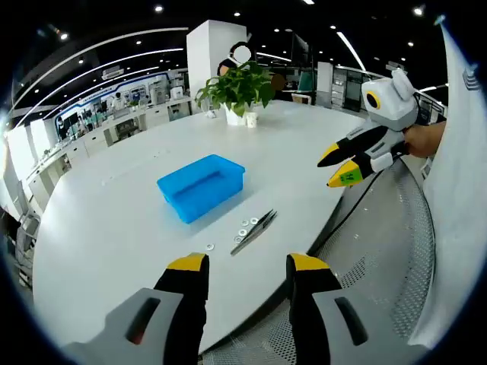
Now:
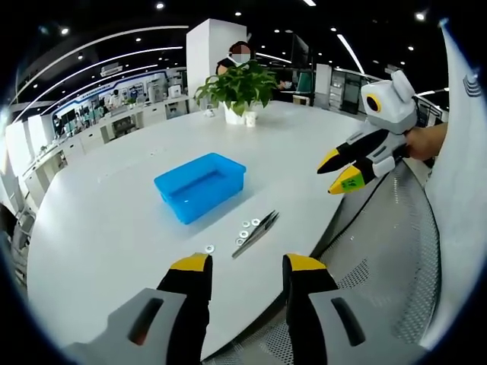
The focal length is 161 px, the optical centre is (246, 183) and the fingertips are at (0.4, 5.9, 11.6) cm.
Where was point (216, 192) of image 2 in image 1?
[216, 193]
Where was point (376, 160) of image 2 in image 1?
[374, 156]
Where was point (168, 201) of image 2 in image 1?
[171, 202]
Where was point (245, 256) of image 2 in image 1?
[243, 254]
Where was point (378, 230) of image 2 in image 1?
[374, 226]
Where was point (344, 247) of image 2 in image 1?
[341, 244]
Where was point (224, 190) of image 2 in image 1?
[224, 190]
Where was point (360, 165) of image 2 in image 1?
[358, 160]
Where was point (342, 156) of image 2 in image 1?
[341, 150]
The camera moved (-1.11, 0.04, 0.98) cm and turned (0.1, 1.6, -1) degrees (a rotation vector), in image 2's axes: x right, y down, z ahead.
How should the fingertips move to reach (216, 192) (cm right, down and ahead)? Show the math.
Same point in image 1: (216, 193)
Lens distortion: small
Without the rotation = (216, 193) rotated by (-0.1, -1.6, 1) degrees = (211, 193)
Disparity in x = 211 - 216 = -5 px, too small to triangulate
Depth ≈ 29.9 cm
Right of the camera = (x - centre x) * depth / focal length = (216 - 246) * 29.9 / 161 = -5.6 cm
Down from the camera = (y - centre y) * depth / focal length = (192 - 183) * 29.9 / 161 = 1.7 cm
From the fingertips = (right, down, depth) - fingertips = (-5.6, 1.7, 29.9) - (0.4, 5.9, 11.6) = (-6.0, -4.2, 18.3) cm
Is that point where the fingertips would close? no
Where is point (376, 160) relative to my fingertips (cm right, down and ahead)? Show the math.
Same point in image 1: (374, 156)
Lens distortion: too large to triangulate
Depth ≈ 15.0 cm
Right of the camera ≈ 16.0 cm
Down from the camera ≈ -2.9 cm
From the fingertips = (right, down, depth) - fingertips = (16.0, -2.9, 15.0) - (0.4, 5.9, 11.6) = (15.6, -8.8, 3.4) cm
Is that point where the fingertips would close? no
